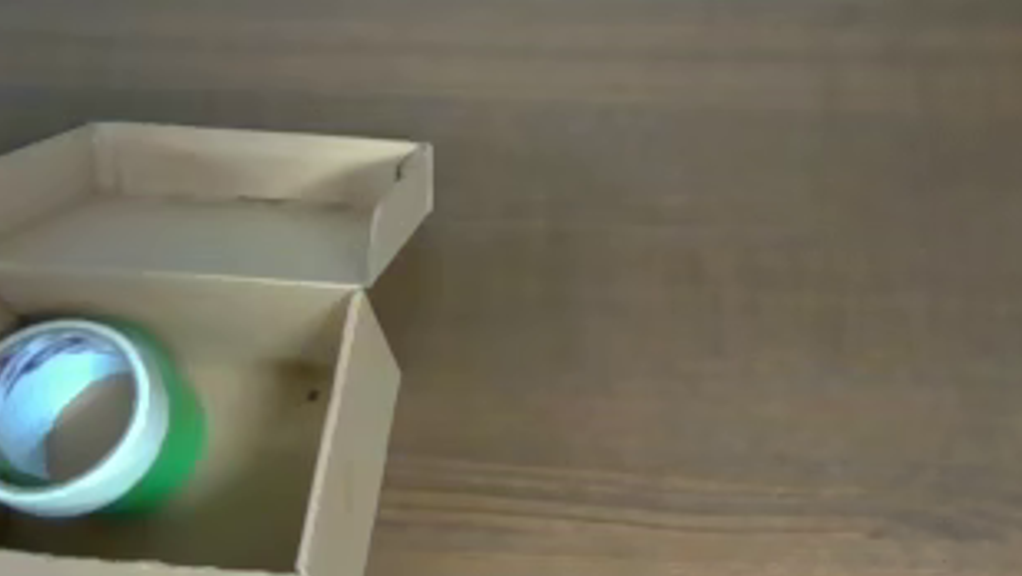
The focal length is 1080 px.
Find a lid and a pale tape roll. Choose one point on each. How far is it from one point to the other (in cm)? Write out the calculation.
Lid: pixel (124, 196), depth: about 61.0 cm
Pale tape roll: pixel (71, 352), depth: about 53.1 cm
Gap in the image plane: about 8.7 cm
Depth gap = 61.0 - 53.1 = 7.9 cm
Total distance = sqrt(gap in the image plane^2 + depth gap^2) = sqrt(8.7^2 + 7.9^2) = 11.8 cm
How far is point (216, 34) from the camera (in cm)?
68.7
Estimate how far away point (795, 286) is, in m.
0.620
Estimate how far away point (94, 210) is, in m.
0.579
